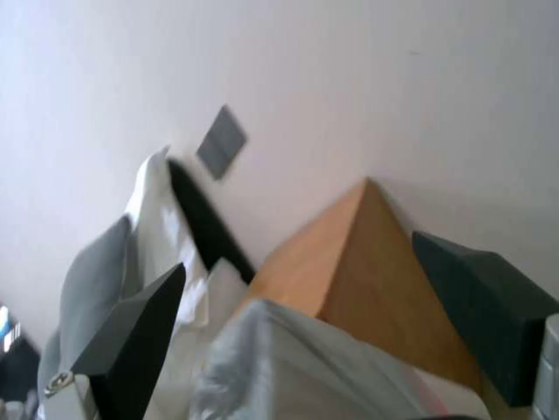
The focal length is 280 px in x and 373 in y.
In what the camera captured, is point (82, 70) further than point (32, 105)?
No

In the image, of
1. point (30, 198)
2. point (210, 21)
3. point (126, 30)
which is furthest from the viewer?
point (30, 198)

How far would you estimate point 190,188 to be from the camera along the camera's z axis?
35.34 inches

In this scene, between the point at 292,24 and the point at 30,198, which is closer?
the point at 292,24

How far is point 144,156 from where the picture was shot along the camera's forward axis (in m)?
0.983

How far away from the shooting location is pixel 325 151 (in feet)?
2.147

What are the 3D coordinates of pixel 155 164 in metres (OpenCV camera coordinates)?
(-0.372, -0.102, 0.833)

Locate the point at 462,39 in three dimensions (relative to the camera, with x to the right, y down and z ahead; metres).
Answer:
(0.295, -0.208, 0.454)

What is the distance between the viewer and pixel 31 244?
205.0 centimetres

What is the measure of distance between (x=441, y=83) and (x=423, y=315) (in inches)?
13.26

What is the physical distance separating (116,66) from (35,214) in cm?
141.4

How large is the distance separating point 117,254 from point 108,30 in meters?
0.493

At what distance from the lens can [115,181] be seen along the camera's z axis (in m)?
1.149

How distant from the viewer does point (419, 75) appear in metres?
0.503

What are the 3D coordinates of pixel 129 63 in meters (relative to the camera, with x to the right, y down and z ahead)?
(-0.451, -0.328, 0.835)

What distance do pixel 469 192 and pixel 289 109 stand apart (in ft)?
1.285

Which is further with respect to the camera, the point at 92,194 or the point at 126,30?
the point at 92,194

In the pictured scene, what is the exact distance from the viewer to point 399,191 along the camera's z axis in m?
0.607

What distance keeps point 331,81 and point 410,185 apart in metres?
0.233

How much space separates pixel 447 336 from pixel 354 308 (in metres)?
0.305

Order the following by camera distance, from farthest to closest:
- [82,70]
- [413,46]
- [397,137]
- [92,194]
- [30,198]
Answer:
[30,198], [92,194], [82,70], [397,137], [413,46]

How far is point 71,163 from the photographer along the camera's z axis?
1.262 m

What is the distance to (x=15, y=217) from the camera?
77.07 inches
